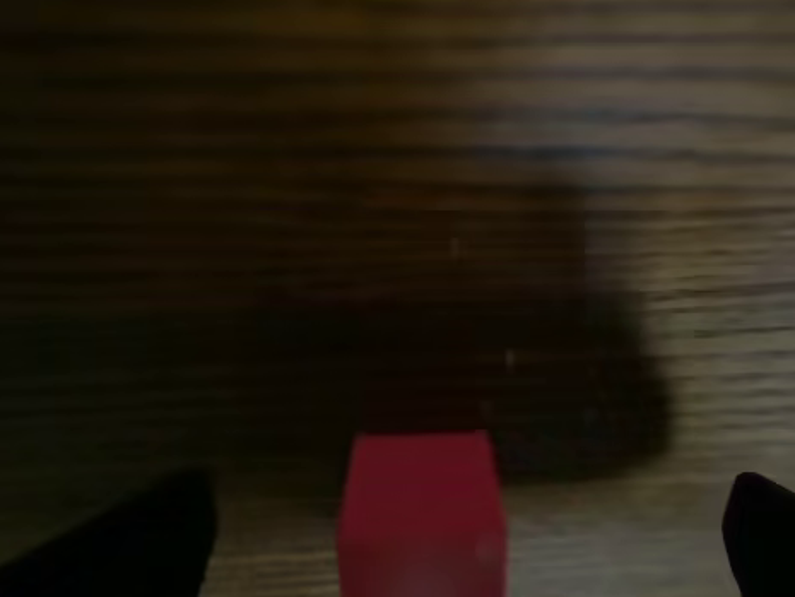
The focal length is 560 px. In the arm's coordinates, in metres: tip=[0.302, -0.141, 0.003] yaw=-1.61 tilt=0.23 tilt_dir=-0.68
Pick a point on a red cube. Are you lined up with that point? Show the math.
Red cube: at (424, 519)
Spot straight below the gripper: (464, 505)
Gap right in the image ≈ -0.006 m
Gap up in the image ≈ 0.005 m (measured in the arm's xy plane; from this camera angle, the point appears below the landing spot)
Image right, in the arm's axes = (cos(yaw), sin(yaw)) = (cos(-1.61), sin(-1.61)) = (-0.039, -0.999)
Image up, in the arm's axes = (-sin(yaw), cos(yaw)) = (0.999, -0.039)
Move = gap right × image right + gap up × image up = -0.006 × (-0.039, -0.999) + 0.005 × (0.999, -0.039) = (0.005, 0.006) m
Goal = tip + move = (0.302, -0.141) + (0.005, 0.006) = (0.307, -0.135) m
Length of the move = √(0.005² + 0.006²) = 0.008 m
Lined up (within 0.02 m)? 0.008 < 0.02, so yes
